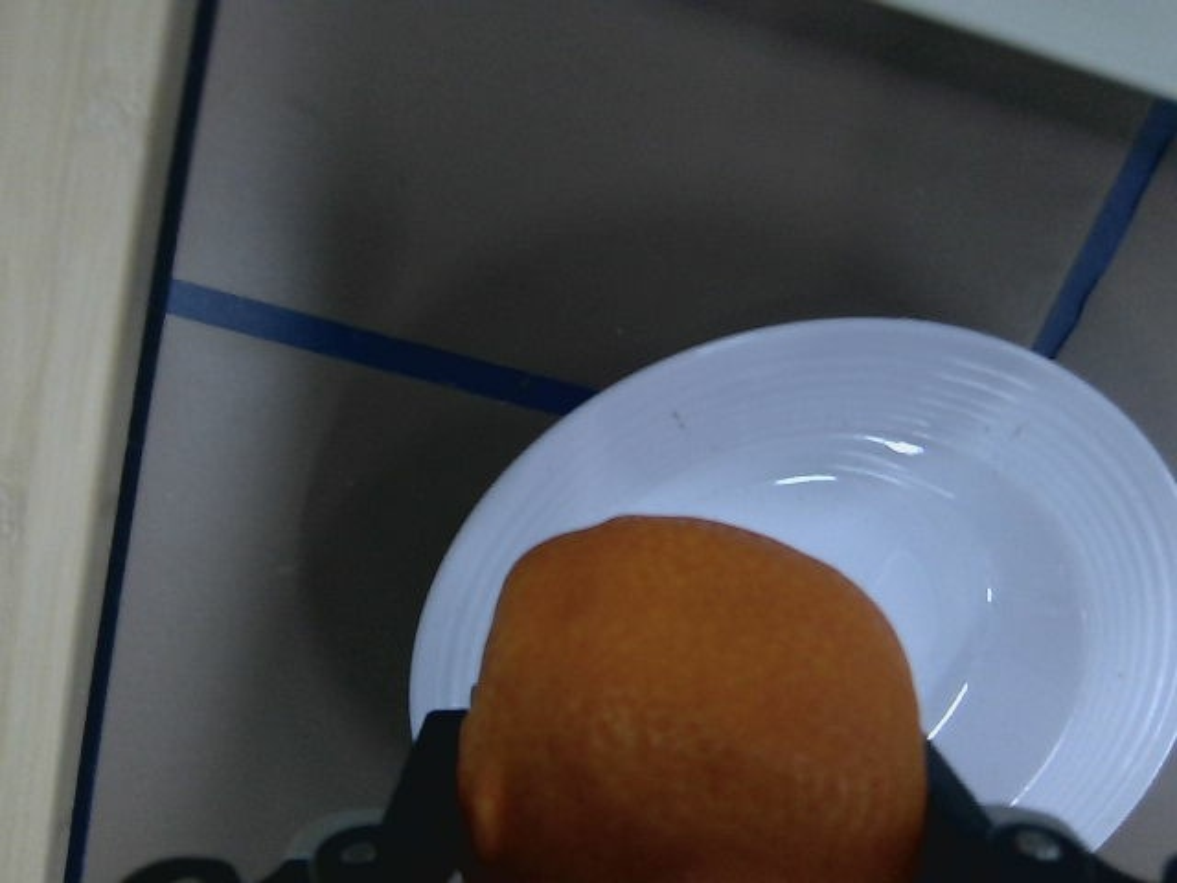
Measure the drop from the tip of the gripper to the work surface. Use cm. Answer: I'd estimate 9.8 cm.
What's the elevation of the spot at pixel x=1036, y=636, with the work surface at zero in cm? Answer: Its height is 1.8 cm.
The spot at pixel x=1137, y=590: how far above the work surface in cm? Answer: It's 3.0 cm up.
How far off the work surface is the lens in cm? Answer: The camera is at 22.7 cm.
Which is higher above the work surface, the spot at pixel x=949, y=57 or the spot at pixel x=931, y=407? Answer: It's the spot at pixel x=931, y=407.
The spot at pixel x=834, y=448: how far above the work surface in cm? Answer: It's 2.1 cm up.
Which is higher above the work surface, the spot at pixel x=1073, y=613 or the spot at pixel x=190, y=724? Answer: It's the spot at pixel x=1073, y=613.
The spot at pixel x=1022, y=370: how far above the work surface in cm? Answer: Its height is 3.2 cm.
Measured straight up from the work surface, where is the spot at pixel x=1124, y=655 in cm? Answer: It's 2.8 cm up.
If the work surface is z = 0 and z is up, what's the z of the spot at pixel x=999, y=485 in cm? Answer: It's 2.5 cm up.
